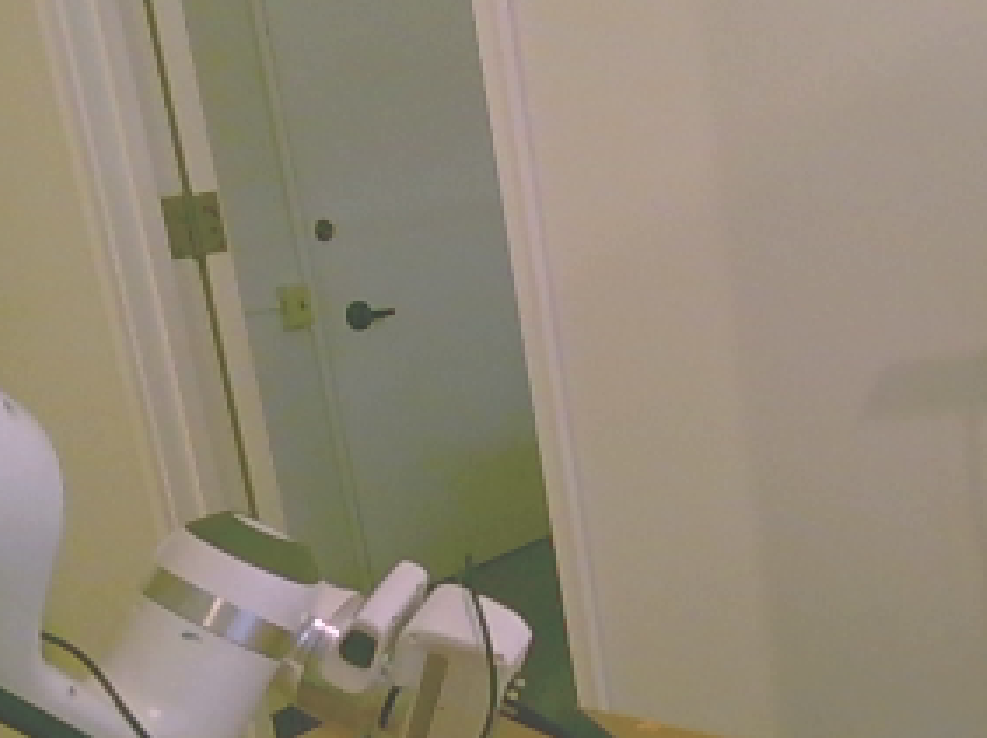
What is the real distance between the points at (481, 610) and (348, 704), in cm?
11.4
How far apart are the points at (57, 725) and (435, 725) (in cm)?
25.4
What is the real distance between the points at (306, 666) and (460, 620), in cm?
12.2
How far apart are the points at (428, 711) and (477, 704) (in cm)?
4.5
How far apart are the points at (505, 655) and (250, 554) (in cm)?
16.6
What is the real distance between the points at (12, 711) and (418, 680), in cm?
26.2
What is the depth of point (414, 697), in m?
0.912
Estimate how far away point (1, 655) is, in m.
0.682
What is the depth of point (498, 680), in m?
0.869
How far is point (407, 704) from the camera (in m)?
0.915
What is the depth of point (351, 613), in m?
0.909
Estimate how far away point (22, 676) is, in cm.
70.1
